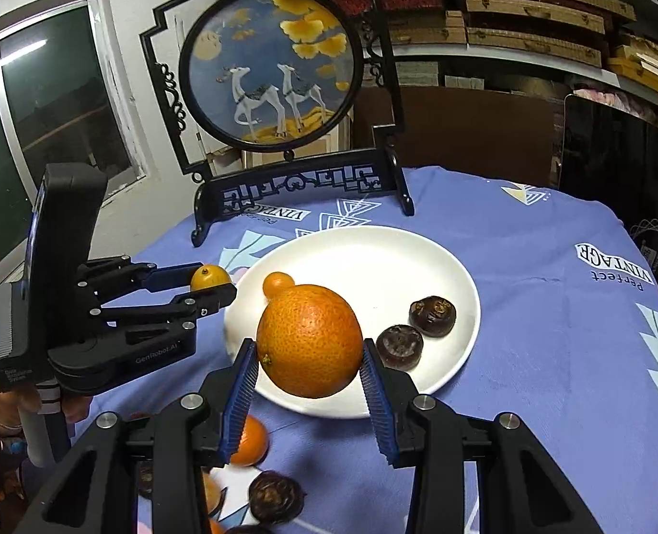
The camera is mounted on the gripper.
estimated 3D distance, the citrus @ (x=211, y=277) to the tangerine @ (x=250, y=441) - 12.7 centimeters
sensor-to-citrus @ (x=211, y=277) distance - 20.9 centimeters
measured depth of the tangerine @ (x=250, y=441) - 18.3 centimeters
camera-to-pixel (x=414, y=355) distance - 22.5 centimeters
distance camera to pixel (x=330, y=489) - 17.2 centimeters
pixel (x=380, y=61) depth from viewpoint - 38.1 centimeters
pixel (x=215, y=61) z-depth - 37.1 centimeters
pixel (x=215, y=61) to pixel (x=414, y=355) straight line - 50.1 centimeters
